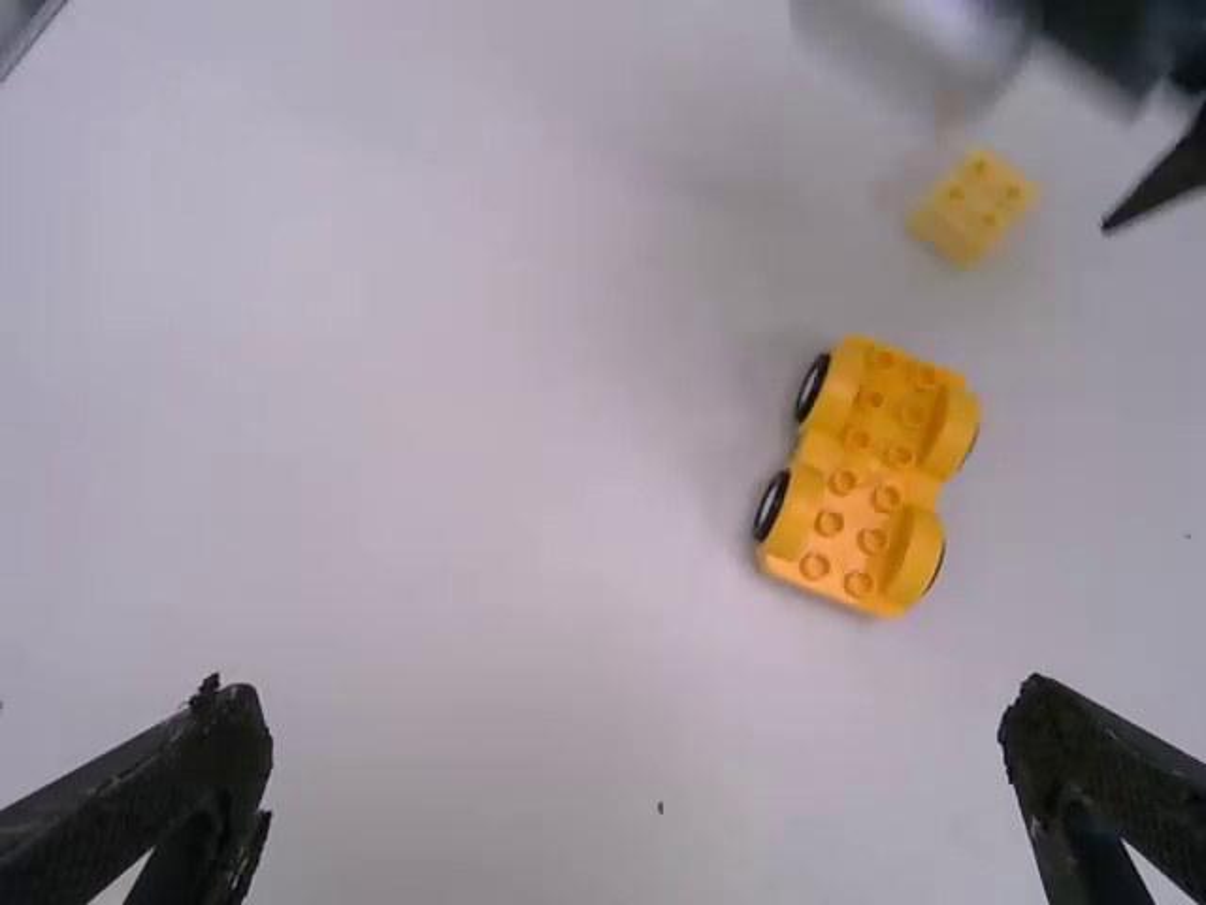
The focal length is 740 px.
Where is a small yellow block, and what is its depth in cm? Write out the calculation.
Location: (975, 208)
Edge pixels: (939, 180), (1002, 236)
Apparent size = sqrt((1002 - 939)^2 + (236 - 180)^2) = 84 px
Real size: about 3.3 cm
Depth = focal length * real size / apparent size = 740 * 3.3 / 84 = 29.1 cm
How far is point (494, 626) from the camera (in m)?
0.264
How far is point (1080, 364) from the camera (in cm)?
29.4
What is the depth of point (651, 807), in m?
0.252
